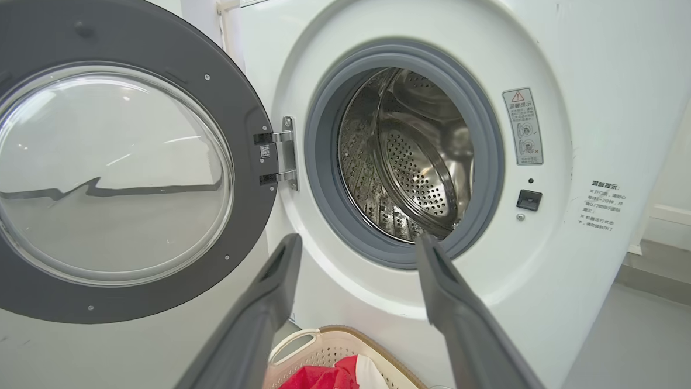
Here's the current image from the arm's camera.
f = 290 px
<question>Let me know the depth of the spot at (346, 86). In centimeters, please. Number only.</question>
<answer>45.2</answer>
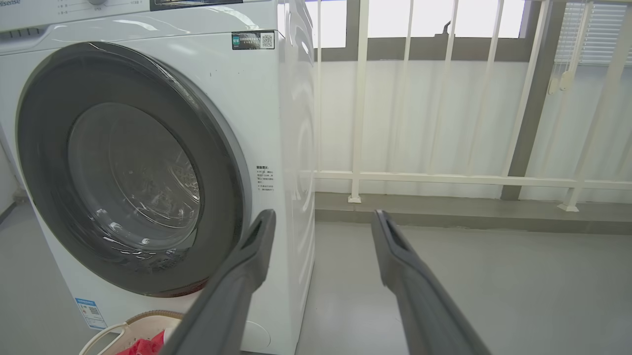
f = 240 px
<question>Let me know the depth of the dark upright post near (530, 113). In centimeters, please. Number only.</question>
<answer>112.8</answer>
